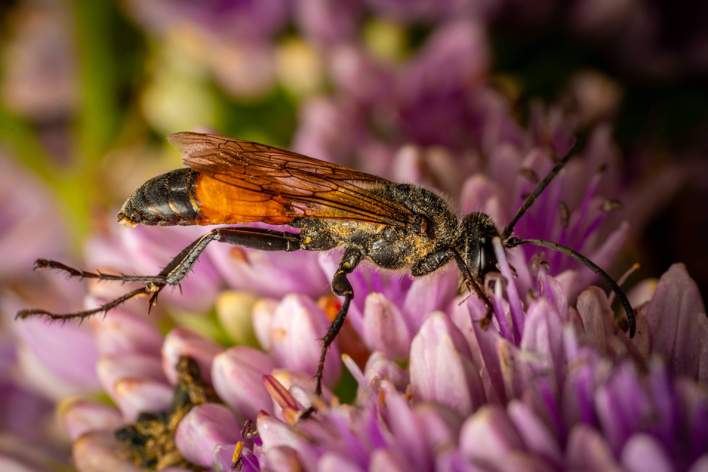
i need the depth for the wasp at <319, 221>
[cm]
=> 5.8 cm
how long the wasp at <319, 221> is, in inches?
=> 1.2 in
